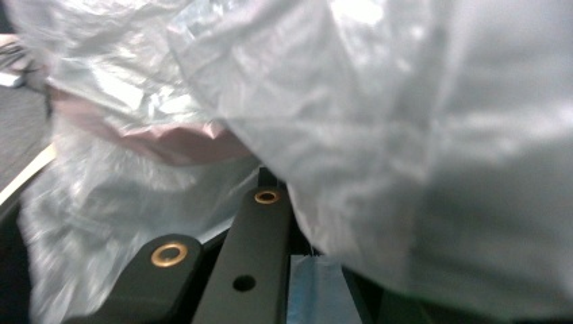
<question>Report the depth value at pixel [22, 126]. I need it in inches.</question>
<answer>Somewhere near 51 inches.</answer>
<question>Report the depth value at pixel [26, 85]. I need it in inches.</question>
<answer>Somewhere near 58 inches.</answer>
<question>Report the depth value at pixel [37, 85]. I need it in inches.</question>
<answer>Somewhere near 58 inches.</answer>
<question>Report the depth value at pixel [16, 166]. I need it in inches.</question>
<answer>Somewhere near 46 inches.</answer>
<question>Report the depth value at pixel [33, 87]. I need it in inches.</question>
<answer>Somewhere near 58 inches.</answer>
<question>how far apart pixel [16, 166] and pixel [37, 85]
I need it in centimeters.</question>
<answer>~53 centimeters</answer>
